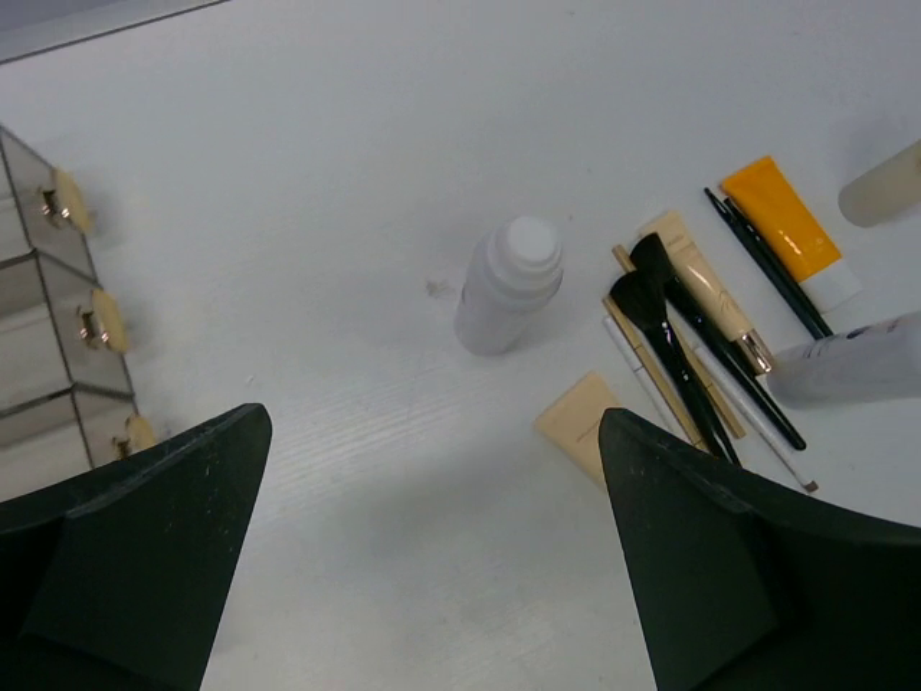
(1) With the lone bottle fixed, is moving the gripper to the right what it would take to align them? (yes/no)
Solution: yes
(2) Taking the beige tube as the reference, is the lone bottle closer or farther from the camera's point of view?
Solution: closer
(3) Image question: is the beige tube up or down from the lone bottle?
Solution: down
